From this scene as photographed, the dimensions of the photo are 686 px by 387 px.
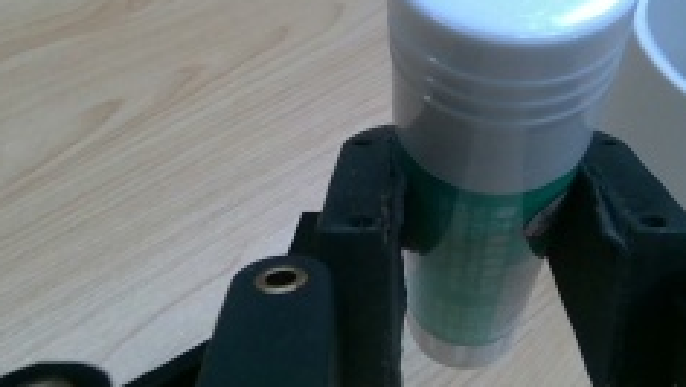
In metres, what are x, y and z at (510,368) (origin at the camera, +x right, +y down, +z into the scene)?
(0.073, 0.076, 0.275)

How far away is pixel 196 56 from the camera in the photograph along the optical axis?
387 mm

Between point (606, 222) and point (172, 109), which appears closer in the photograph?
point (606, 222)

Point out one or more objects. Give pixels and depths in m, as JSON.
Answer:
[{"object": "green label", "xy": [472, 254], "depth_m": 0.095}]

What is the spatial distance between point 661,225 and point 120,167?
0.30m

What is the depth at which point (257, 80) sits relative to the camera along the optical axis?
383mm

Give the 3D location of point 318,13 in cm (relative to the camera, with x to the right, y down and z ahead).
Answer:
(-1.7, -12.8, 44.4)

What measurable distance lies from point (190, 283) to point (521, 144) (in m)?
0.24

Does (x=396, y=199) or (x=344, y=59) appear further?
(x=344, y=59)

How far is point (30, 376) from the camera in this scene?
64 mm

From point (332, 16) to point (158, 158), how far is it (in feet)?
0.58

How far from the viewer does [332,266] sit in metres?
0.08

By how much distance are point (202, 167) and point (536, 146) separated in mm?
280

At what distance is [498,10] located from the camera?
0.204ft

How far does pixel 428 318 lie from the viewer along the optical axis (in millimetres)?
135

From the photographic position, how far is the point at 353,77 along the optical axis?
0.40m

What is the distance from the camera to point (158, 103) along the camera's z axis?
36.2 centimetres
